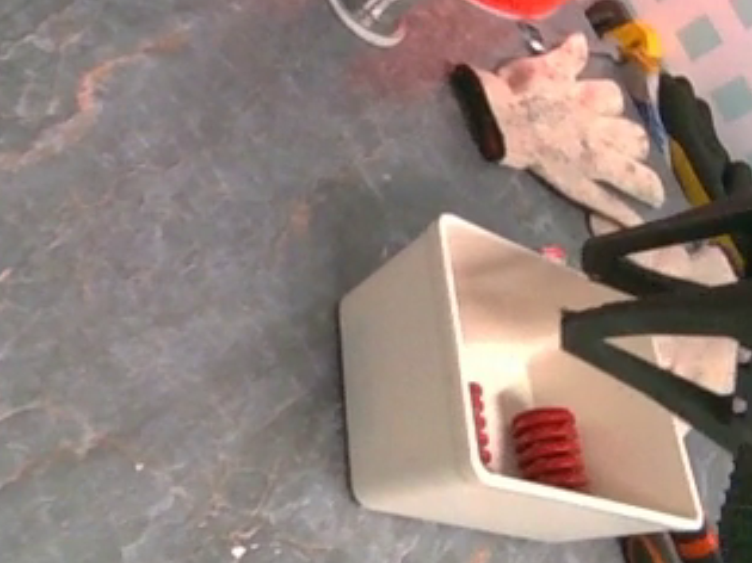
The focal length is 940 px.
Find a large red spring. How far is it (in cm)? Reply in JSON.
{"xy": [547, 449], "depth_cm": 43.0}
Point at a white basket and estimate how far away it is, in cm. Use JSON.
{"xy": [404, 361], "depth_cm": 36.9}
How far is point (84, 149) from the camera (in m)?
0.373
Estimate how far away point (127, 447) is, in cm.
32.4
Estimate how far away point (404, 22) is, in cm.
57.4
